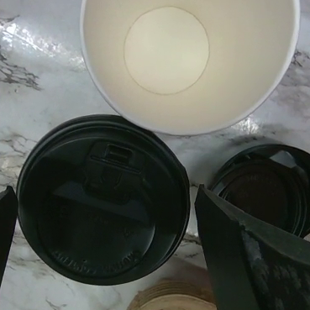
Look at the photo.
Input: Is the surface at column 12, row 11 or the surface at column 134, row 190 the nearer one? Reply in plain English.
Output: Pretty sure it's the surface at column 134, row 190.
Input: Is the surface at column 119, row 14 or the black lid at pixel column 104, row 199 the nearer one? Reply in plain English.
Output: Pretty sure it's the black lid at pixel column 104, row 199.
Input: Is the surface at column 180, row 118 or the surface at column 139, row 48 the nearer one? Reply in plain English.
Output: Pretty sure it's the surface at column 180, row 118.
